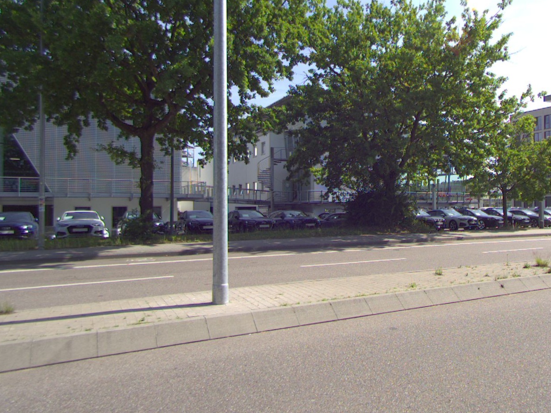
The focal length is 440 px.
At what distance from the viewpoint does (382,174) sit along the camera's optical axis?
75.6 ft

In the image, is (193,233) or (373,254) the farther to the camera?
(193,233)

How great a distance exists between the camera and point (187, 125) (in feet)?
55.8

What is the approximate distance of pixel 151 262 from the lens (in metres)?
11.3

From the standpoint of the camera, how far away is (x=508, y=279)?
6461mm

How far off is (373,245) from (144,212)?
8833 millimetres

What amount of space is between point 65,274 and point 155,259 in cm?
288

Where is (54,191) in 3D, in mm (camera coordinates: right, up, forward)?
(-14963, 1003, 31741)

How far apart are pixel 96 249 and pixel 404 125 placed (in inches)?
644

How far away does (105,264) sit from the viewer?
11.1m

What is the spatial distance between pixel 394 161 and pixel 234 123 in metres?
9.94

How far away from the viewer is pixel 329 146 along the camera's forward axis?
20221mm

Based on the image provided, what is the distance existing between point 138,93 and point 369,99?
9248mm

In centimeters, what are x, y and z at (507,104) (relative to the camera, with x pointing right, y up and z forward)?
(1131, 477, 2001)

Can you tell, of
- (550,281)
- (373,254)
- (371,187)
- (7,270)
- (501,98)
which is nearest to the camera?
(550,281)

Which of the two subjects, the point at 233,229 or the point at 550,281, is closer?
the point at 550,281

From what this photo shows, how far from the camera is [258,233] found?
18.8 metres

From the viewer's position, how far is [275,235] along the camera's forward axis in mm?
17991

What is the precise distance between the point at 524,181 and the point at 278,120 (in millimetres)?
17599

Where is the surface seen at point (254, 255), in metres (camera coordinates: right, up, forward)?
(-0.54, -1.32, 12.45)

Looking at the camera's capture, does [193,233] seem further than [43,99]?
Yes

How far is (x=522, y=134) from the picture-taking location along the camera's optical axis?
25.6 m

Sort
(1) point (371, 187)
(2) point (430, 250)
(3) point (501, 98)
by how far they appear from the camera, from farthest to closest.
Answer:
(1) point (371, 187) > (3) point (501, 98) > (2) point (430, 250)
